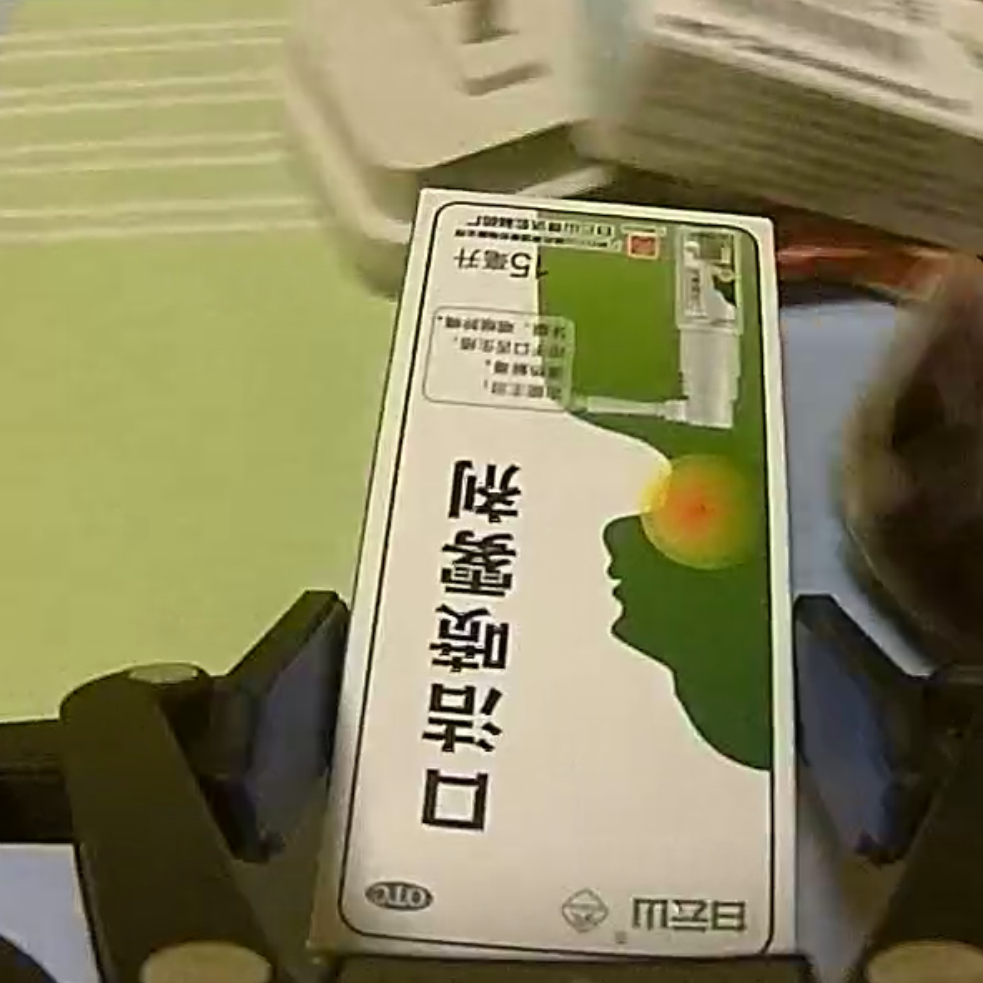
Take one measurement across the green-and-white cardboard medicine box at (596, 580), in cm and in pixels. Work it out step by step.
Actual size ≈ 4.9 cm
Opposite edges: (358, 570), (786, 588)
Size in the image = √((786 − 358)² + (588 − 570)²) = 428 px
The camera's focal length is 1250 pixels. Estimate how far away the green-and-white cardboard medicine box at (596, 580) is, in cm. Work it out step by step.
Depth = focal length × actual size / size in the image = 1250 × 4.9 / 428 = 14.3 cm
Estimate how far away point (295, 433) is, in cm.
20.2
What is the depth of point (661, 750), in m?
0.128
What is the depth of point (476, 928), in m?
0.116
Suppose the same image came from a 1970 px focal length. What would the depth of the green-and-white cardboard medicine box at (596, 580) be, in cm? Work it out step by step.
Depth = focal length × actual size / size in the image = 1970 × 4.9 / 428 = 22.6 cm
